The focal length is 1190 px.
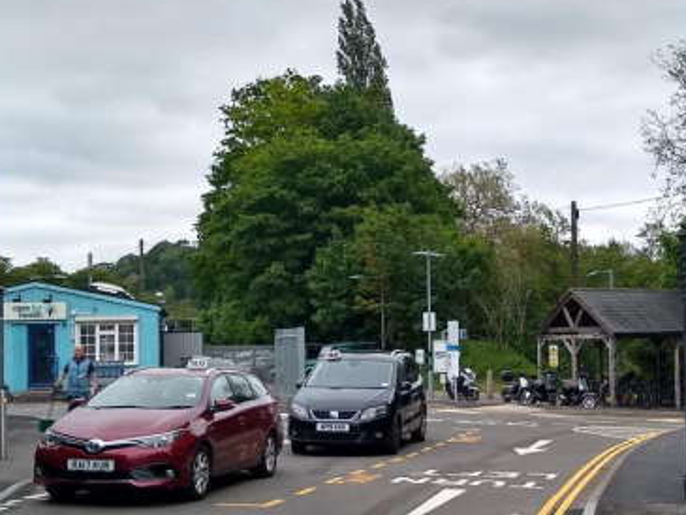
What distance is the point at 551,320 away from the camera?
42526 millimetres

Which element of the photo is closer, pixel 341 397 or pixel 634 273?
pixel 341 397

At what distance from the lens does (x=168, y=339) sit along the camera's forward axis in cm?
5118

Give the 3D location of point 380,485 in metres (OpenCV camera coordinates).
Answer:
(0.49, 2.98, 15.47)

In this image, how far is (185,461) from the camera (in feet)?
44.0

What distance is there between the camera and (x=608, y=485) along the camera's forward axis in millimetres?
15465

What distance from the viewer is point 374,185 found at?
206ft

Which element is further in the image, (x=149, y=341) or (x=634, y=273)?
(x=634, y=273)

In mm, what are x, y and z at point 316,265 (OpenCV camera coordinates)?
(-1294, 432, 59467)

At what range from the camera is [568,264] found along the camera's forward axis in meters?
68.0

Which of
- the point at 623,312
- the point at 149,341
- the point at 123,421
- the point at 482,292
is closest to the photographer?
the point at 123,421

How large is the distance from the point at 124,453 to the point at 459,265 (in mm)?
46075

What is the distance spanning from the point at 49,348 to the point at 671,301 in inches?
927

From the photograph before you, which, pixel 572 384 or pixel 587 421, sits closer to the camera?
pixel 587 421

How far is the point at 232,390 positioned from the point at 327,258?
4337 cm

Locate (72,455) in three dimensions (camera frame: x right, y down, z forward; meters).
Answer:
(-2.97, 2.18, 13.16)

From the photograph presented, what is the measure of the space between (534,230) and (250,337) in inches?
685

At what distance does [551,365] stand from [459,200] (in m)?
32.4

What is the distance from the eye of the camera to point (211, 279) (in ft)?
231

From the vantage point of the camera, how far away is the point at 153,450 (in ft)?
42.9

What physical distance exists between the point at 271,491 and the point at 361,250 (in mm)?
42498

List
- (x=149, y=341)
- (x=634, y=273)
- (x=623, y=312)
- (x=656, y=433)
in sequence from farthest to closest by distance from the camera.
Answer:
(x=634, y=273), (x=149, y=341), (x=623, y=312), (x=656, y=433)

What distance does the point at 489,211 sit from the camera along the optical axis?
245 ft
